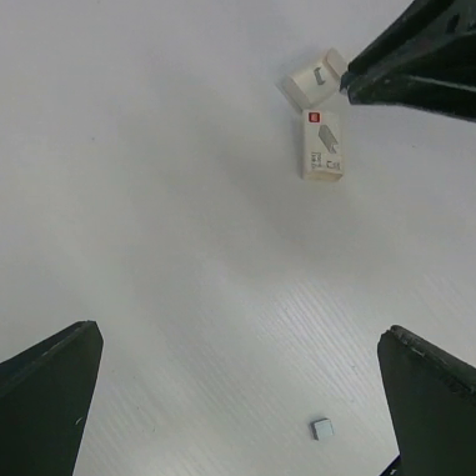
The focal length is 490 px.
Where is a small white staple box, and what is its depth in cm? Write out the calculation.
Pixel: (322, 161)
Edges: (322, 111), (323, 180)
Apparent span = sqrt((323 - 322)^2 + (180 - 111)^2) = 69 px
Real span: about 5.4 cm
Depth = focal length * real span / apparent span = 490 * 5.4 / 69 = 38.3 cm
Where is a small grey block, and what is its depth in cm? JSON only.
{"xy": [322, 427], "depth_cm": 33.5}
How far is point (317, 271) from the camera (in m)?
0.363
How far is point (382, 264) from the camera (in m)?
0.376
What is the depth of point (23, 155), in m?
0.334
